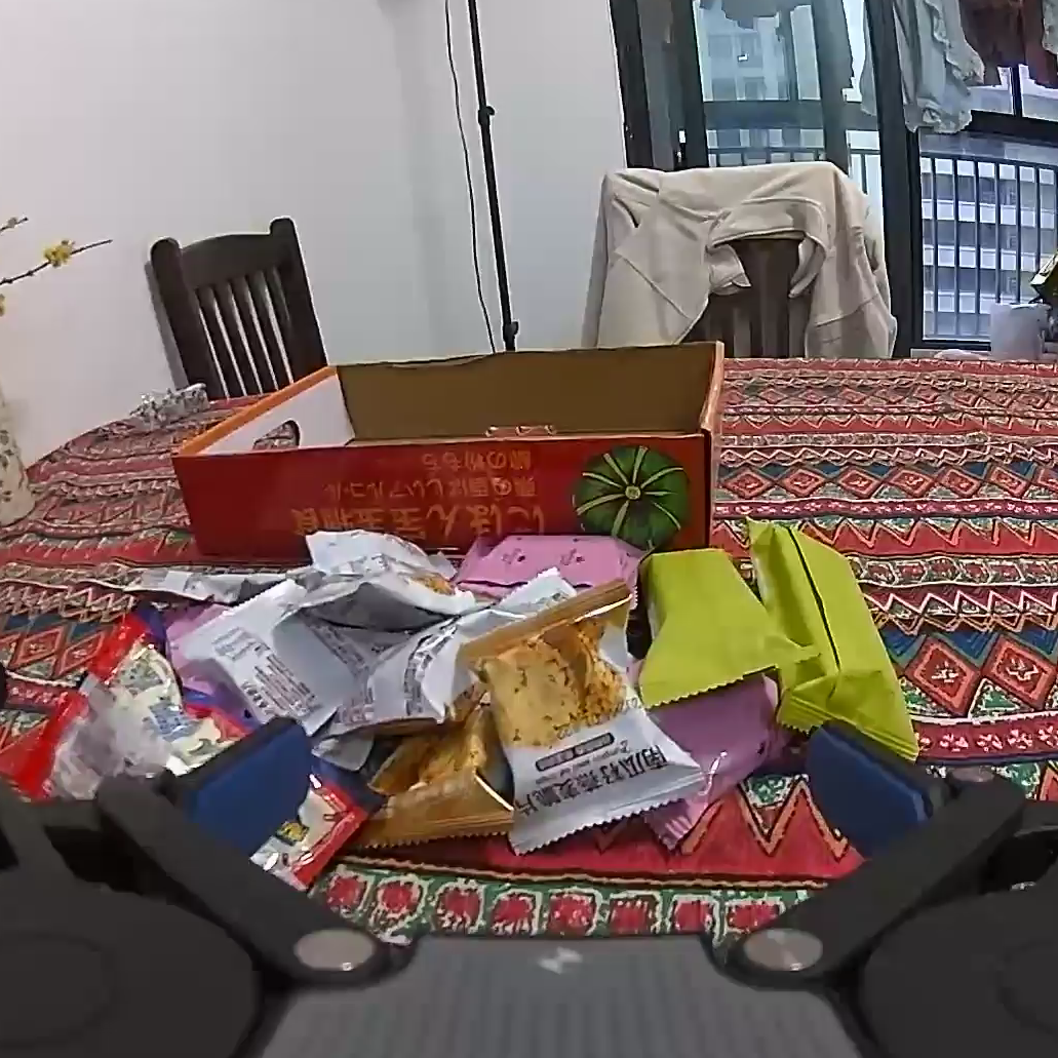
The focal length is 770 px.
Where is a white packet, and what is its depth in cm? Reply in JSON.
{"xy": [586, 756], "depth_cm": 22.5}
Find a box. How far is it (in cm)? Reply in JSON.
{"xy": [437, 456], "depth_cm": 39.1}
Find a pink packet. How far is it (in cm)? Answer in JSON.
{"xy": [728, 729], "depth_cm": 24.1}
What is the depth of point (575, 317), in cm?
199.1
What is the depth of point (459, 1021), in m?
0.05
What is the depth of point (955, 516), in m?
0.41
